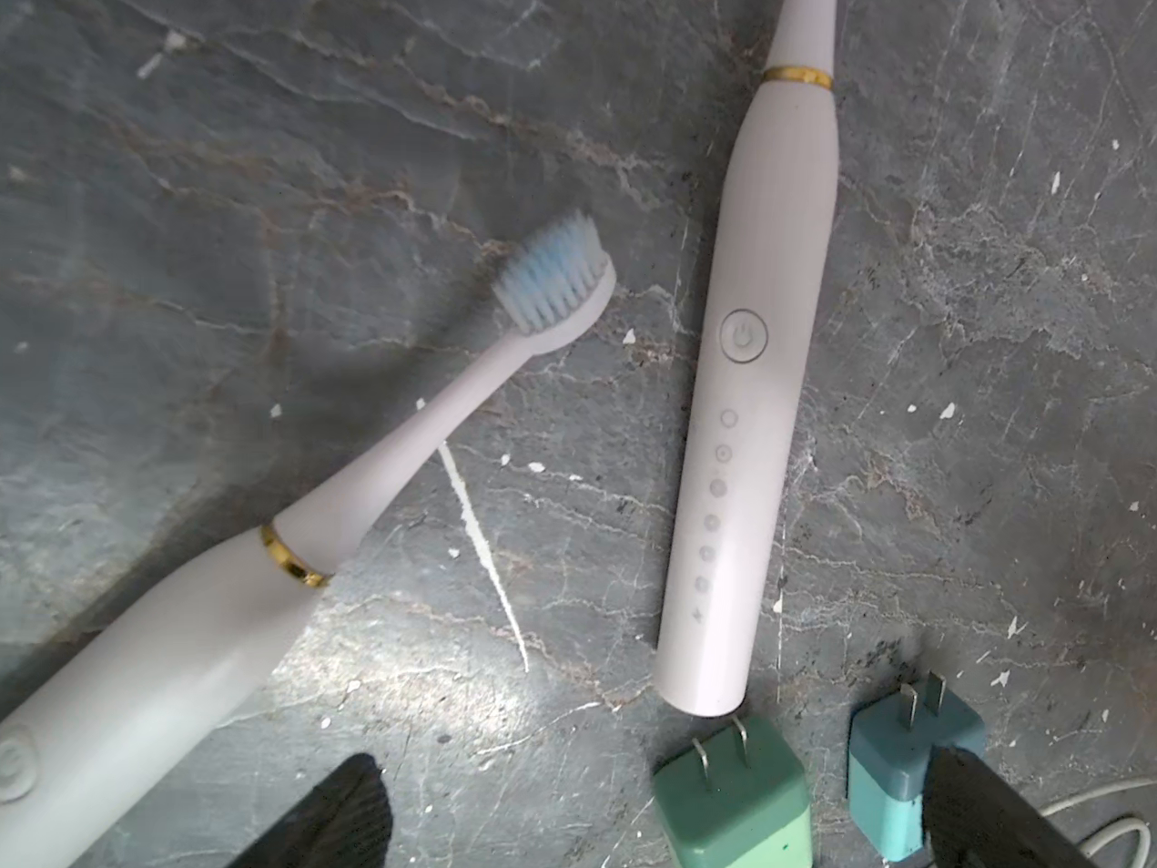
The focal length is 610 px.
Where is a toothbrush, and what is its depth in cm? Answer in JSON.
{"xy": [94, 773], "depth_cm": 9.8}
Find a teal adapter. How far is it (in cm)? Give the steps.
Location: (919, 719)
Endpoints: (858, 827), (946, 690)
Size in the image = √((946 - 858)² + (827 - 690)²) = 163 px
True size ≈ 5.8 cm
Distance = focal length · true size / size in the image = 610 · 5.8 / 163 = 21.7 cm
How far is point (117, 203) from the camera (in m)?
0.095
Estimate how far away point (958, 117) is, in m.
0.159
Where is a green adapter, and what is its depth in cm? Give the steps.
Location: (731, 791)
Endpoints: (672, 852), (807, 793)
Size in the image = √((807 - 672)² + (852 - 793)²) = 147 px
True size ≈ 4.1 cm
Distance = focal length · true size / size in the image = 610 · 4.1 / 147 = 17.0 cm
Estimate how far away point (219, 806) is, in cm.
13.1
